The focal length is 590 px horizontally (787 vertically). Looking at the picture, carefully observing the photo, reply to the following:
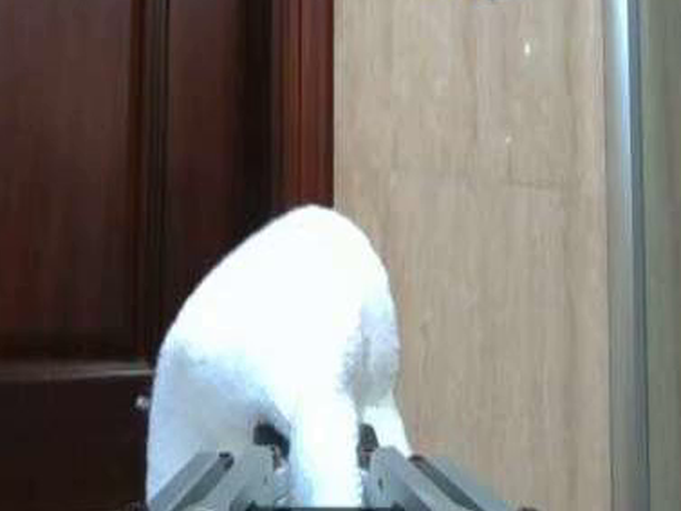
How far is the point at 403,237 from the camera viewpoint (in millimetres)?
806

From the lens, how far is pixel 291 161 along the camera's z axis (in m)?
0.723

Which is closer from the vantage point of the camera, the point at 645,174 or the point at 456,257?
the point at 456,257

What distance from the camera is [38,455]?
67.9 centimetres

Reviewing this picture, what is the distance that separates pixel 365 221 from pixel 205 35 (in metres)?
0.292

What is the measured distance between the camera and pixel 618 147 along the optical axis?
976 millimetres

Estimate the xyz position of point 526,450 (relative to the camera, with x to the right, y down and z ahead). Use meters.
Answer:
(0.265, 0.211, 0.879)

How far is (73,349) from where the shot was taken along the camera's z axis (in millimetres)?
702

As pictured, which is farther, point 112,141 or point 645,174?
point 645,174

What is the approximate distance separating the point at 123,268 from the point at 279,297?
57.4cm

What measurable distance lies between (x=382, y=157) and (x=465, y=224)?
0.483 ft

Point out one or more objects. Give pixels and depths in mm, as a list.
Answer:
- towel (282,349): 208 mm

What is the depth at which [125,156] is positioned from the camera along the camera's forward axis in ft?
2.422

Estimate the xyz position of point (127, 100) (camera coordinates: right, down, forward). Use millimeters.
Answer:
(-281, -154, 742)

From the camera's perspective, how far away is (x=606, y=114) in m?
0.986

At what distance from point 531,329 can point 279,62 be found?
47.3 centimetres

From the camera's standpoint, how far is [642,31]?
0.982m

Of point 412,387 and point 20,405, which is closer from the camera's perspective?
point 20,405
